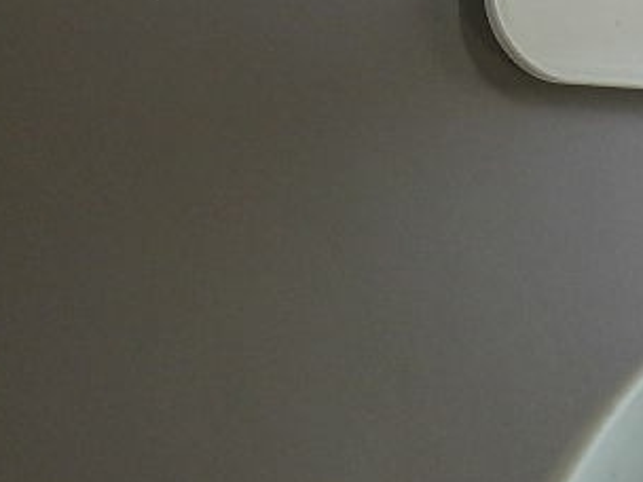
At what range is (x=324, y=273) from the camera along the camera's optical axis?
1.231 ft

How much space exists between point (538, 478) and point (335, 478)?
0.09 meters

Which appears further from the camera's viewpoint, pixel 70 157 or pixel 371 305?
pixel 371 305

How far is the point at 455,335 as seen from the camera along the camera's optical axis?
1.279ft

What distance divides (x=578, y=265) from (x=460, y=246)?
5.8 cm

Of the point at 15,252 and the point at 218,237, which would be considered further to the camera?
the point at 218,237

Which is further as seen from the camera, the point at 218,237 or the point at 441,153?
the point at 441,153

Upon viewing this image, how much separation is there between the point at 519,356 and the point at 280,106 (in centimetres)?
13.9

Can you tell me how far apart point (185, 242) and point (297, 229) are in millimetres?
42

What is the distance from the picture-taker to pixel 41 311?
34.1 centimetres

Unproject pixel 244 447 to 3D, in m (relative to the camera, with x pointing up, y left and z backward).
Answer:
(-0.074, 0.027, -0.356)

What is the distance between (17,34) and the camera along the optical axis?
1.152 ft

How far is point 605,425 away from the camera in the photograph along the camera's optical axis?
15.9 centimetres

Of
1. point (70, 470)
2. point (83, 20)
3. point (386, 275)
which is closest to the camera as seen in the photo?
point (70, 470)

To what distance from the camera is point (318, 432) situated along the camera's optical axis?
366mm

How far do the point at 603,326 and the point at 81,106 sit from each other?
0.747ft

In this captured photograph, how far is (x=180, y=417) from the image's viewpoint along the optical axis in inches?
13.81

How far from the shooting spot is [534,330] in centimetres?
40.2

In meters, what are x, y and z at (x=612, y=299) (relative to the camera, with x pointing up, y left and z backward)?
(-0.025, -0.126, -0.417)

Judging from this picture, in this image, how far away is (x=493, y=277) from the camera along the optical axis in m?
0.40

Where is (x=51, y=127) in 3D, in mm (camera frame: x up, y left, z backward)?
(38, 91, -351)

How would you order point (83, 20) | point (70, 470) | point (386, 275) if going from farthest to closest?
point (386, 275) → point (83, 20) → point (70, 470)

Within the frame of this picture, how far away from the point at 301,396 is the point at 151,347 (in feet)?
0.19
